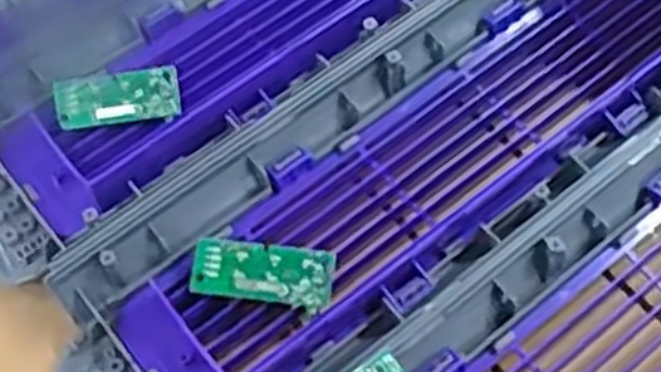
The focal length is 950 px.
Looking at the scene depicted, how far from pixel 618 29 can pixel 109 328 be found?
20.9 centimetres

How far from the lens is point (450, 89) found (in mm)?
338

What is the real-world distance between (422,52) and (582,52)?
0.191 feet

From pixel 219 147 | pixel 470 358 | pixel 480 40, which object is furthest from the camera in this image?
pixel 480 40

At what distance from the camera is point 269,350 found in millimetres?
288

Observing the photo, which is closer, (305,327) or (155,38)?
(305,327)

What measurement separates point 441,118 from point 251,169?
0.070 m

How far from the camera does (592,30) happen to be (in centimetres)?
34.8

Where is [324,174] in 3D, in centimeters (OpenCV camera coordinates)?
(-0.2, -0.4, 32.0)

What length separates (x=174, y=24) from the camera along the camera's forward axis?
355 mm

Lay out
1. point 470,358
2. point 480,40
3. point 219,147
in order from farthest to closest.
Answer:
point 480,40
point 219,147
point 470,358

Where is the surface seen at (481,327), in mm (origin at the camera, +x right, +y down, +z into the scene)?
(45, 42, 285)

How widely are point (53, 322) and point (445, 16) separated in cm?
17.2

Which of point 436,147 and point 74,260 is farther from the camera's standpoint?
point 436,147

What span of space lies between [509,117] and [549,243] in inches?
2.42

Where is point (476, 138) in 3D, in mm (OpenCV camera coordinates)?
(51, -16, 329)

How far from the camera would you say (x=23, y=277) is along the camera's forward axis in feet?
1.015

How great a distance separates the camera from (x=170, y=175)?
31.0 cm

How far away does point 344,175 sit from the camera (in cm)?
32.1

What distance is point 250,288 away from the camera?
29.3 cm

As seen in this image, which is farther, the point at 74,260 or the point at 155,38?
the point at 155,38

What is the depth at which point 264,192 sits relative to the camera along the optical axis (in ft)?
1.032

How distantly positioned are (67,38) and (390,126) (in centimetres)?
12.2
